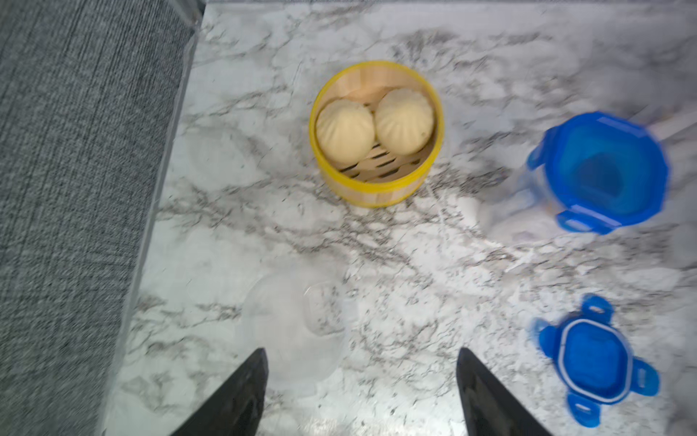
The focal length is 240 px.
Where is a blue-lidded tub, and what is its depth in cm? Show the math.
Position in the image: (589, 182)
Endpoints: (564, 123), (577, 231)
Apparent size = √((577 − 564)² + (231 − 123)²) = 109 px
Physical size ≈ 7.8 cm
Depth = focal length × physical size / apparent size = 240 × 7.8 / 109 = 17.2 cm
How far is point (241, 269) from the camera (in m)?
0.312
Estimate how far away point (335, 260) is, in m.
0.310
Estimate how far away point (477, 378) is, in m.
0.073
